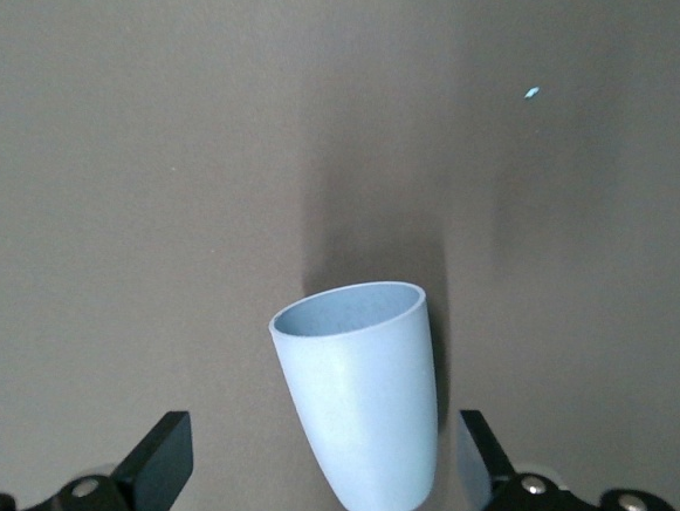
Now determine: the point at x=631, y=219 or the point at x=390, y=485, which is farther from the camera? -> The point at x=631, y=219
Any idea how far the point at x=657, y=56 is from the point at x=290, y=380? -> ~26.2 centimeters
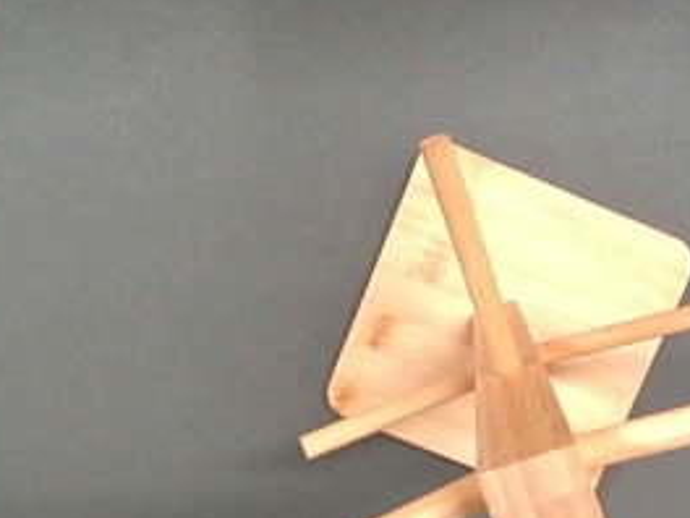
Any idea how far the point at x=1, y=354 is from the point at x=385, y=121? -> ~25.4 centimeters
